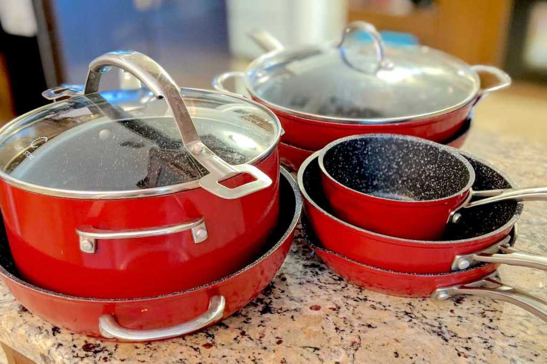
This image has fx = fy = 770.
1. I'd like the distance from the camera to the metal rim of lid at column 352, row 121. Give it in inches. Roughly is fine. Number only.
34
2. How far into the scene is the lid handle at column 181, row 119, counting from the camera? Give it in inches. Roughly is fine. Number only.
27
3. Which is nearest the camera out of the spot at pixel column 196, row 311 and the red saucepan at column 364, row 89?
spot at pixel column 196, row 311
